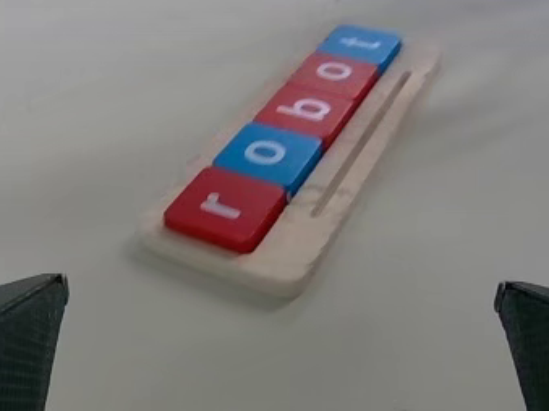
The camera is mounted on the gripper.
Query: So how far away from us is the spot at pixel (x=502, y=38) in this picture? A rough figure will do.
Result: 30 centimeters.
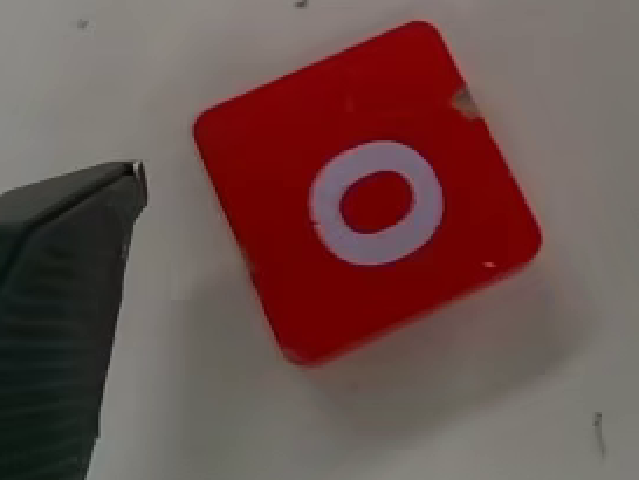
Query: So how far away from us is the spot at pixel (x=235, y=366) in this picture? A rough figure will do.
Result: 11 centimeters.
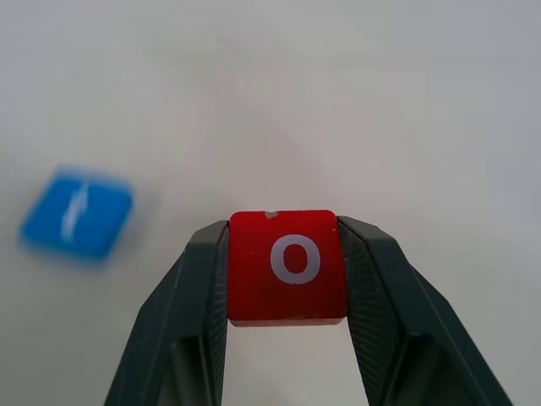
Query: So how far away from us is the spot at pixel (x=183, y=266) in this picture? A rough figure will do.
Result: 7 centimeters.
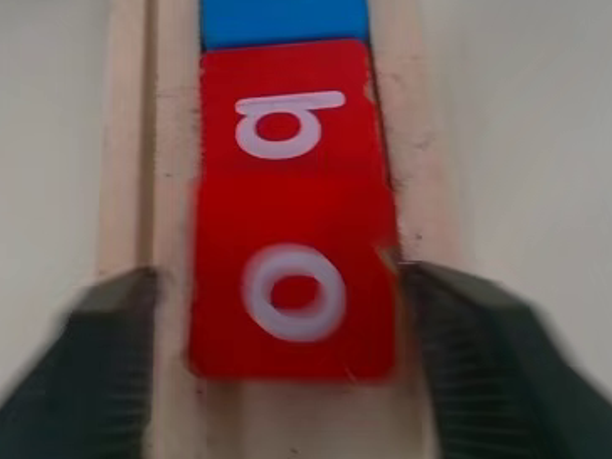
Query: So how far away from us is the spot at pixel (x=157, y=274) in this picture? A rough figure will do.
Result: 10 centimeters.
